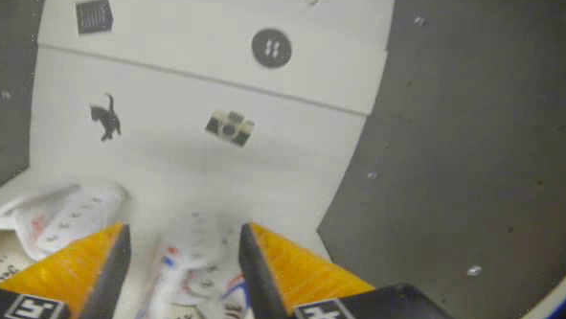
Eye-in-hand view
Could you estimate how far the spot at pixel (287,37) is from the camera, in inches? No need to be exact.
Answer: Somewhere near 11 inches.
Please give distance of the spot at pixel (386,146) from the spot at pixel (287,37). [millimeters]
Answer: About 144 millimeters.
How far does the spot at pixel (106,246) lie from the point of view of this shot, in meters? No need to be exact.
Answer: About 0.12 meters.
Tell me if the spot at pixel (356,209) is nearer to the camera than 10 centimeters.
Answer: No.
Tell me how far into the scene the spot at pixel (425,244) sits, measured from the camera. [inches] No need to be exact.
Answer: The spot at pixel (425,244) sits about 8 inches away.
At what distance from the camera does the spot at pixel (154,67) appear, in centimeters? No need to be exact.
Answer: That's 26 centimeters.
